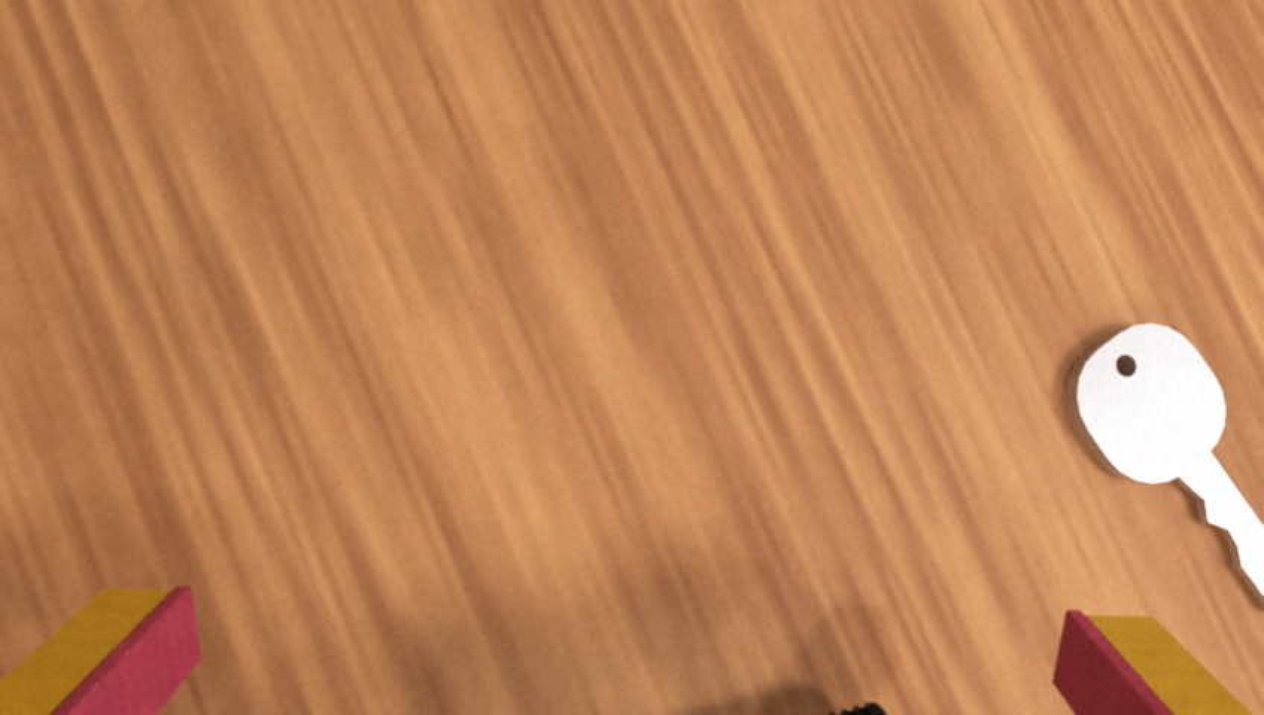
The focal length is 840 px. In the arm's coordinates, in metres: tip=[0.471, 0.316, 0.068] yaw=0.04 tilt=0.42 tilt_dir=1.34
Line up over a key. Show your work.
Key: pixel (1164, 429)
Spot straight below the gripper: (606, 594)
Offset right in the picture ≈ 0.095 m
Offset up in the picture ≈ 0.029 m
Picture right, in the arm's axes = (cos(yaw), sin(yaw)) = (cos(0.04), sin(0.04)) = (0.999, 0.040)
Picture up, in the arm's axes = (-sin(yaw), cos(yaw)) = (-0.040, 0.999)
Move = offset right × picture right + offset up × picture up = 0.095 × (0.999, 0.040) + 0.029 × (-0.040, 0.999) = (0.094, 0.033) m
Target = tip + move = (0.471, 0.316) + (0.094, 0.033) = (0.565, 0.349) m
Length of the move = √(0.094² + 0.033²) = 0.100 m
Lined up before the move (within 0.02 m)? 0.100 ≥ 0.02, so no
